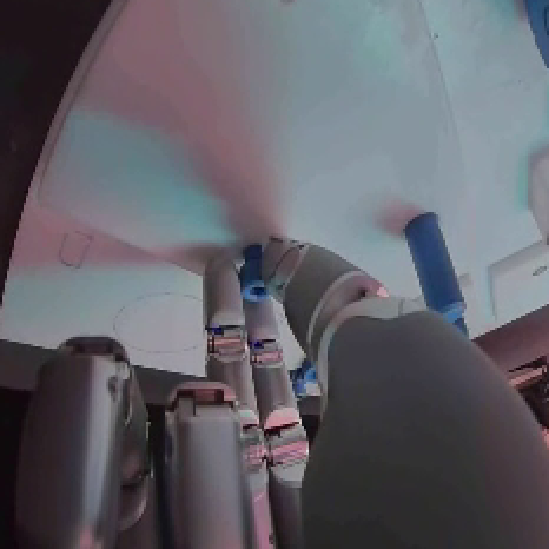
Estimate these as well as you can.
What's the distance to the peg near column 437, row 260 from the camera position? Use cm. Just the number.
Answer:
11.8
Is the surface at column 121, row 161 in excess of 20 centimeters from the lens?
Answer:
No
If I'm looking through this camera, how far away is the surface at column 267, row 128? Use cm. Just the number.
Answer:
10.1
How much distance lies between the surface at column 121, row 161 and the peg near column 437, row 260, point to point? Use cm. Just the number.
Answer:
11.8
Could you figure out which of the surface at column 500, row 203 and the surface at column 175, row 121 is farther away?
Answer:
surface at column 500, row 203
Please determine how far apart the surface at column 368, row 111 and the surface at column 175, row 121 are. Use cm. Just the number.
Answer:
6.1
